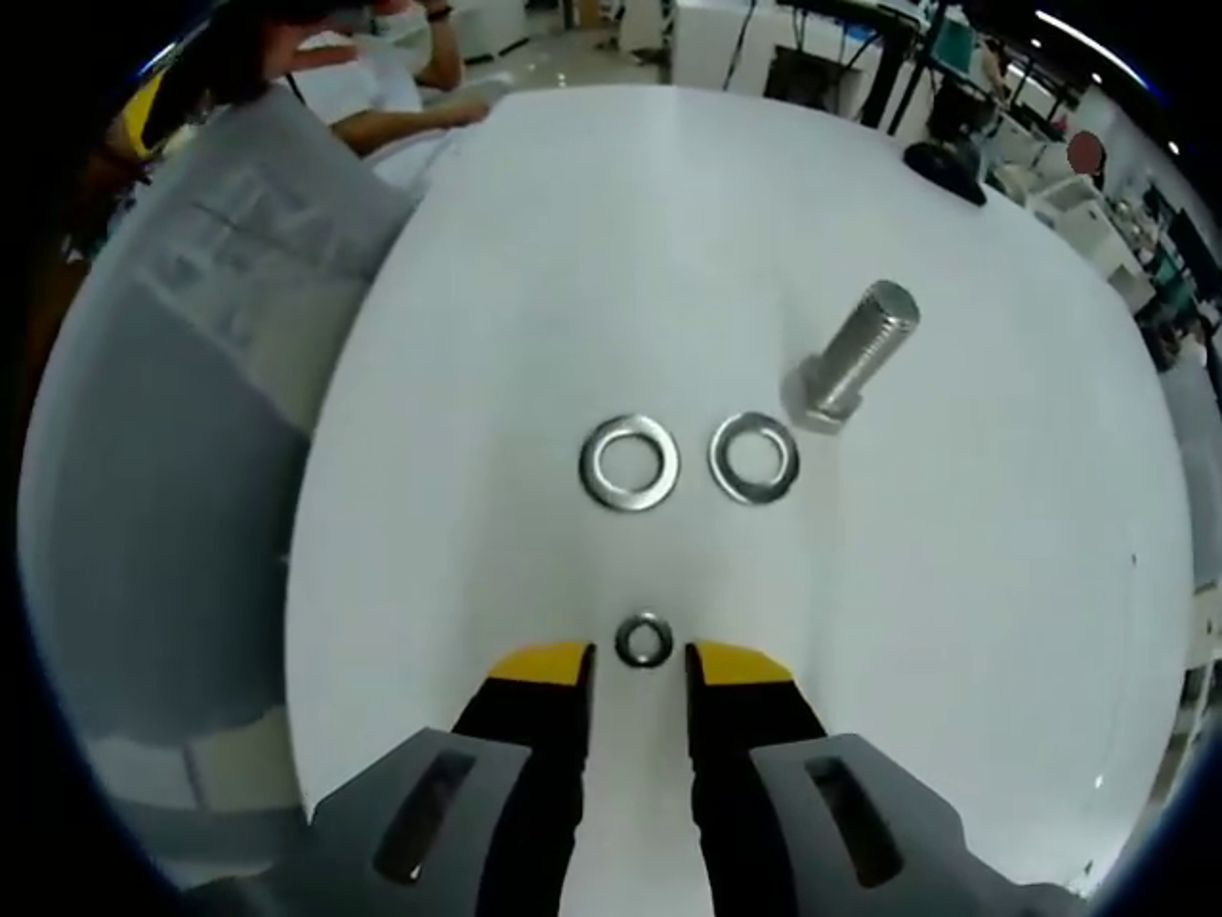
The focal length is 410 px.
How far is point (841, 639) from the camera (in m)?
0.120
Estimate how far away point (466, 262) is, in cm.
17.9
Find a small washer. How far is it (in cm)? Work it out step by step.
Position in the image: (644, 640)
Edges: (615, 639), (673, 639)
Size in pixels = 673 - 615 = 58 px
True size ≈ 1.9 cm
Distance = focal length · true size / size in pixels = 410 · 1.9 / 58 = 13.4 cm
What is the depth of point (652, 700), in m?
0.116
